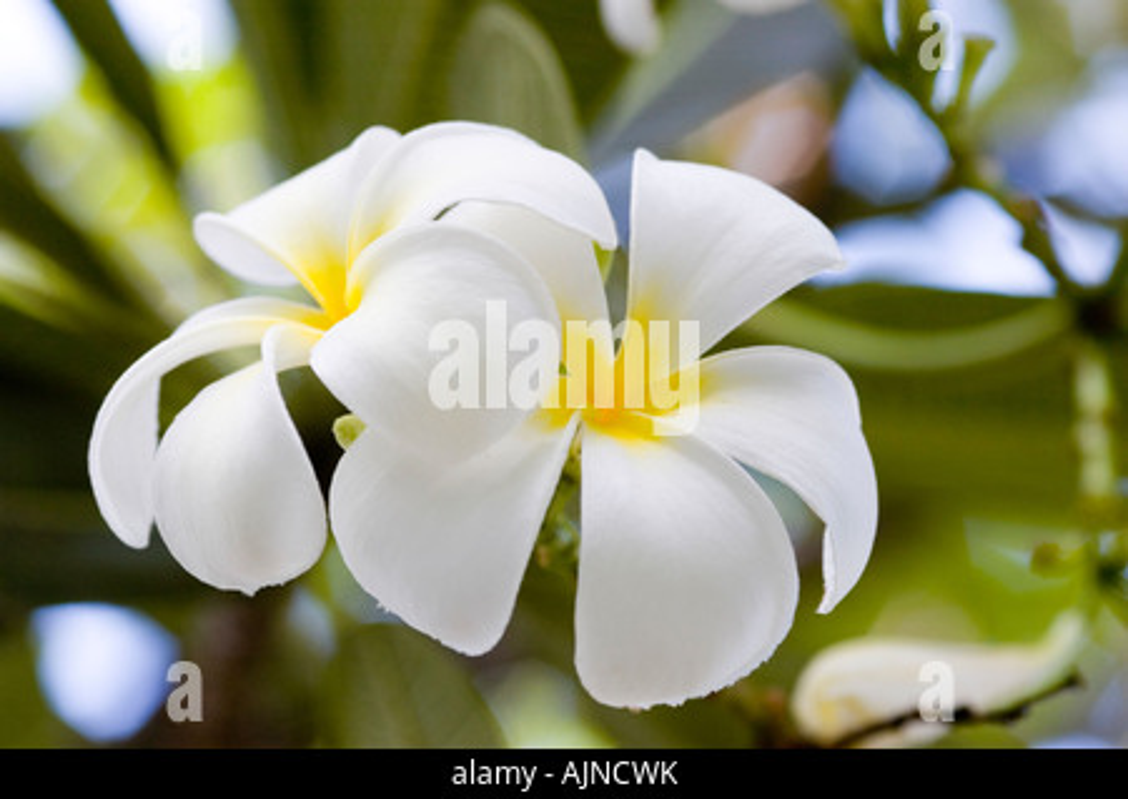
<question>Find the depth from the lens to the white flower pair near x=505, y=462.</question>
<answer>The depth is 28 cm.</answer>
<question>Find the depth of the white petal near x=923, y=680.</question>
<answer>The depth is 39 cm.</answer>
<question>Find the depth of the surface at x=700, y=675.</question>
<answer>The depth is 28 cm.</answer>
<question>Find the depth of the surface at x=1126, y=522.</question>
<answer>The depth is 39 cm.</answer>
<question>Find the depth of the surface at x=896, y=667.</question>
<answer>The depth is 39 cm.</answer>
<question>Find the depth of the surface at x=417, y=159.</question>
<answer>The depth is 31 cm.</answer>
